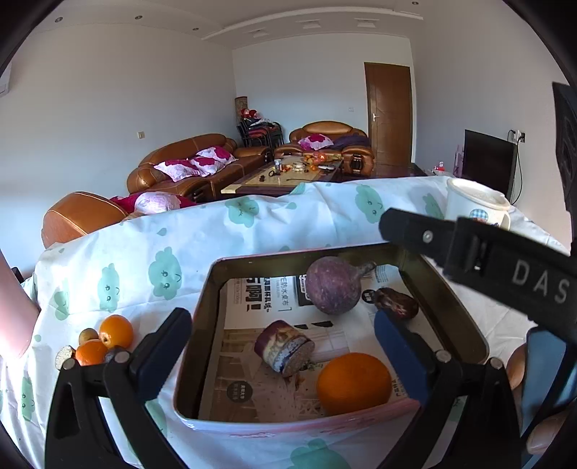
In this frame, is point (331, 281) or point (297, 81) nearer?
point (331, 281)

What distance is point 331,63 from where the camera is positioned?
2.99 m

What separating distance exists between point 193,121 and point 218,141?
22.14 inches

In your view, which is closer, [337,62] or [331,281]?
[331,281]

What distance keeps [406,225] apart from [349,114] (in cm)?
435.1

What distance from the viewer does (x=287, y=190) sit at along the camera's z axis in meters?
1.47

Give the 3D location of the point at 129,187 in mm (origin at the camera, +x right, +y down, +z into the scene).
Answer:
(-1750, -685, 2020)

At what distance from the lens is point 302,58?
3.07 meters

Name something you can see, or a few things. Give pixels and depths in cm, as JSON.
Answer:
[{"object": "tin", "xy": [202, 310], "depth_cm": 16.0}, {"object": "counter", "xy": [252, 231], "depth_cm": 26.2}]

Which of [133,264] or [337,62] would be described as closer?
[133,264]

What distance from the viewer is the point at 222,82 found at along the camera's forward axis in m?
3.27

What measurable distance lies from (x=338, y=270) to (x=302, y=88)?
14.631 feet

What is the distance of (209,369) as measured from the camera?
14.9 cm

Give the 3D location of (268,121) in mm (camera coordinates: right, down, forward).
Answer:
(-267, -2398, 3732)

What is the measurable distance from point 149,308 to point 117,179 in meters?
2.55

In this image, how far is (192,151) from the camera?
2628 millimetres

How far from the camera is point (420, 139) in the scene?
10.207 feet

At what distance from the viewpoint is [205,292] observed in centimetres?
17.1
